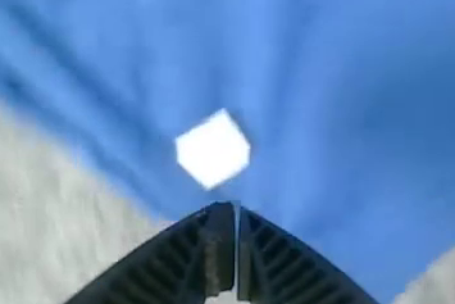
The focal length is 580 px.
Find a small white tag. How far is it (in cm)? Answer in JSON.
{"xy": [213, 148], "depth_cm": 17.3}
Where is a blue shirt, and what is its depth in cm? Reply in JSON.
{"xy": [299, 13], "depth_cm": 15.9}
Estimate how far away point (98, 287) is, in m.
0.102
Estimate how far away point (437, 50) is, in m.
0.162
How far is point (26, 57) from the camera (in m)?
0.162
